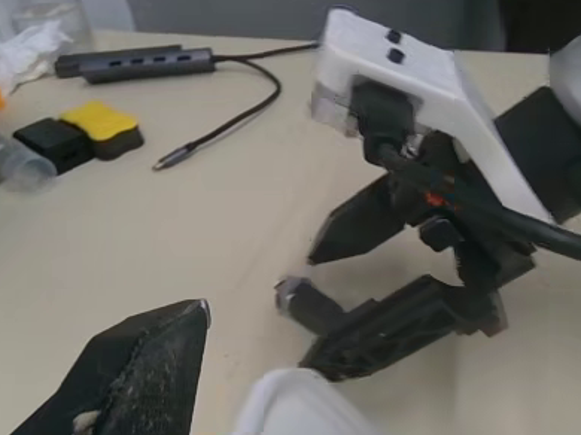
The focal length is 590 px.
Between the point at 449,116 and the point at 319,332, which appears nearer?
the point at 449,116

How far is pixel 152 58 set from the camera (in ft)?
1.95

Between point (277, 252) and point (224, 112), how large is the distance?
208 millimetres

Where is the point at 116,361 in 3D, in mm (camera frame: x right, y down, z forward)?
(-21, 18, 74)

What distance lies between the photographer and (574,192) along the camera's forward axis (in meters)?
0.19

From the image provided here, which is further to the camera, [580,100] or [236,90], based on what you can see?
[236,90]

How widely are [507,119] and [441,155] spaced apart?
0.03m

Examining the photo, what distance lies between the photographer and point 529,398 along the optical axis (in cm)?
23.5

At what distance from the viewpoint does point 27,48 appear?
64.5cm

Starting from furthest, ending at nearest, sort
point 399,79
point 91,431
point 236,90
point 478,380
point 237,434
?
point 236,90 → point 478,380 → point 399,79 → point 237,434 → point 91,431

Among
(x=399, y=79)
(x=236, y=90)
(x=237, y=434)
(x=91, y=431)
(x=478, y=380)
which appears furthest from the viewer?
(x=236, y=90)

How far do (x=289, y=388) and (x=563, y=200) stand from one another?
0.365 ft

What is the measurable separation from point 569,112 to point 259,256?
0.653 feet

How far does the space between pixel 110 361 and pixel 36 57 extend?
637mm

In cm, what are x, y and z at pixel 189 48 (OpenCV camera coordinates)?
(-10.5, -17.8, 65.6)

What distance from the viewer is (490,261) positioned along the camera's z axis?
207mm

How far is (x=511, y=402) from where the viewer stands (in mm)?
235

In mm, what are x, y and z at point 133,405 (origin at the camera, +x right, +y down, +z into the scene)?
(-18, 22, 70)

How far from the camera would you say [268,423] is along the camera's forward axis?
152 mm

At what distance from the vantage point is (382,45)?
19.0cm

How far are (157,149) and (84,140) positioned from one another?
0.06 m

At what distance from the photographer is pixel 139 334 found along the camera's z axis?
8.0 centimetres

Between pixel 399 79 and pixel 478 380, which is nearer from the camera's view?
pixel 399 79
